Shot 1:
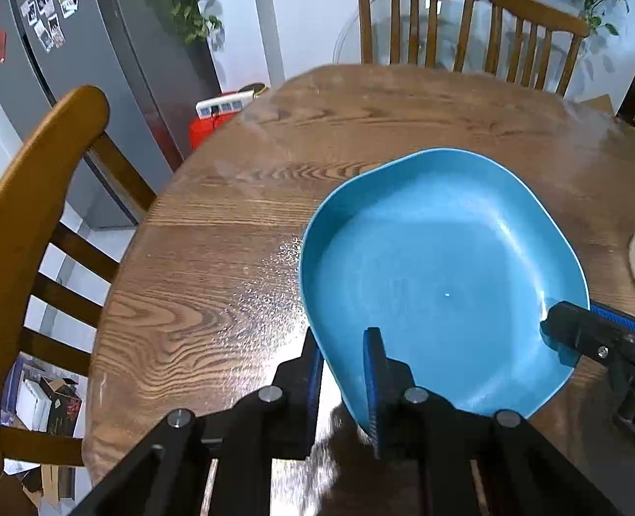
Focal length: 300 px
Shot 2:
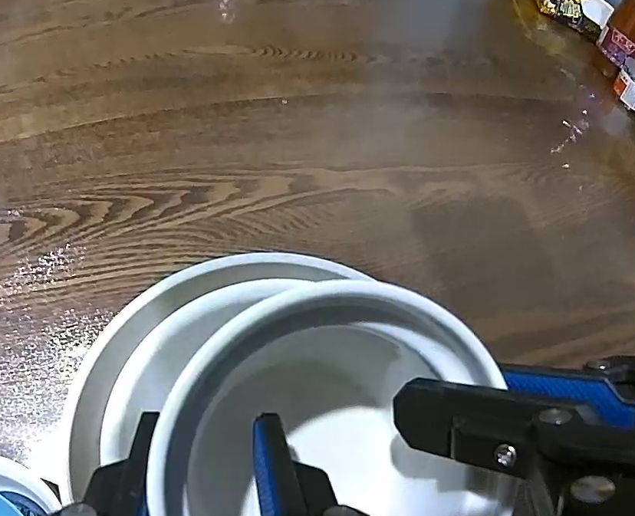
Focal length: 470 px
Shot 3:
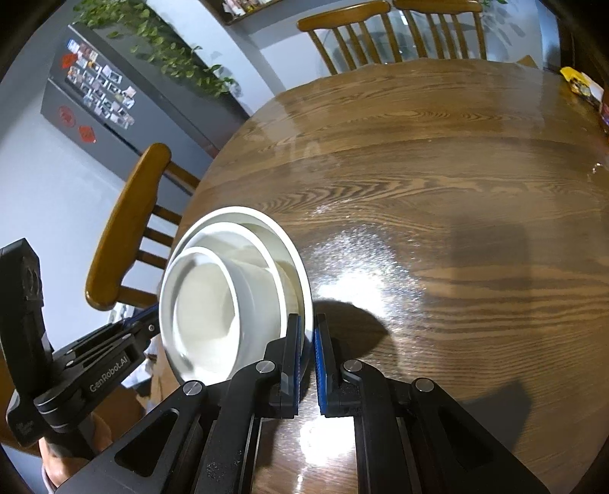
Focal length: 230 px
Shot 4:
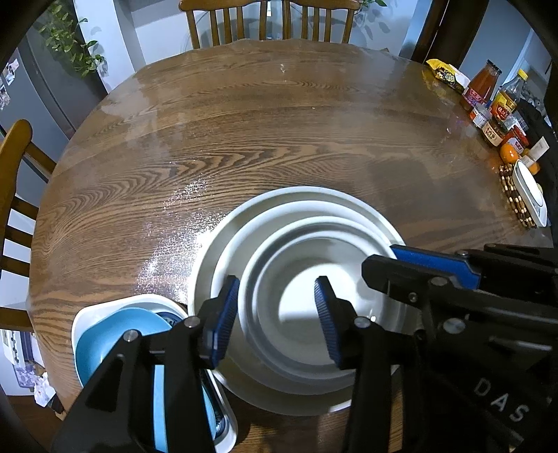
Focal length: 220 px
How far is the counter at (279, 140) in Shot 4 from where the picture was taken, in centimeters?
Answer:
22.3
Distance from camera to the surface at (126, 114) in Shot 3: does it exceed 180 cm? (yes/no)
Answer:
No.
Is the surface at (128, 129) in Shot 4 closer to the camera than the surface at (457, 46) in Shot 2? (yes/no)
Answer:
Yes.
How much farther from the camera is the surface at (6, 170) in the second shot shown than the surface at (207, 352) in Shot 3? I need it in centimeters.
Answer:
10.2
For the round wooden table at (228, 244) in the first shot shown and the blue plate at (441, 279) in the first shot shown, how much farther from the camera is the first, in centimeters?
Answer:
10.3
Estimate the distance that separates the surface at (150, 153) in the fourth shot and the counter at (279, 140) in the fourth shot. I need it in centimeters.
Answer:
15.5
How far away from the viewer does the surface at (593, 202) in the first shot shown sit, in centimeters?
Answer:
22.1
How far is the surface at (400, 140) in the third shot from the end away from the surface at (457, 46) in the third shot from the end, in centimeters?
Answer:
19.6
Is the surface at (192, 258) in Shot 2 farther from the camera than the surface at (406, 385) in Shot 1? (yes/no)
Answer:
Yes.
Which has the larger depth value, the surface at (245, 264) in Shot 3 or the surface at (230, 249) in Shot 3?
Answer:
surface at (230, 249) in Shot 3
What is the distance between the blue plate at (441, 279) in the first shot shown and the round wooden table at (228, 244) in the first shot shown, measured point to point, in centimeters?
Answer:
16.9
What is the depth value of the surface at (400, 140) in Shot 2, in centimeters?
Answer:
31.4
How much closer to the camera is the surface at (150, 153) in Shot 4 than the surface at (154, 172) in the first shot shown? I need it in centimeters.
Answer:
73.1
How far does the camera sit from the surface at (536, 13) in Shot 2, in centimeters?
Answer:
57.6
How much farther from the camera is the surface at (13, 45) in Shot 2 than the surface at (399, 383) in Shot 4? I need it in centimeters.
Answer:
19.4
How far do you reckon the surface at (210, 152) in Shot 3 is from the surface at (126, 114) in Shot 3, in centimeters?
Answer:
51.9
